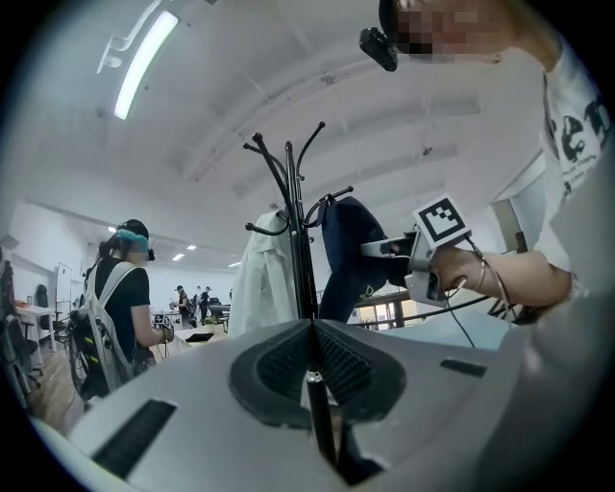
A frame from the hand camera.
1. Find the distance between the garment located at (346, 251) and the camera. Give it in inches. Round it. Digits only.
11
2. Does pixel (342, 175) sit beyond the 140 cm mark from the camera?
Yes
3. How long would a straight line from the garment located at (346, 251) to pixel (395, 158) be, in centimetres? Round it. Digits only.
369
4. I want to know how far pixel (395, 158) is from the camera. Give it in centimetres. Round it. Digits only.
272
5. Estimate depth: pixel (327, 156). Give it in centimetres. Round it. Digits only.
268
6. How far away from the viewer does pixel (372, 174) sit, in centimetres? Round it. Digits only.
325
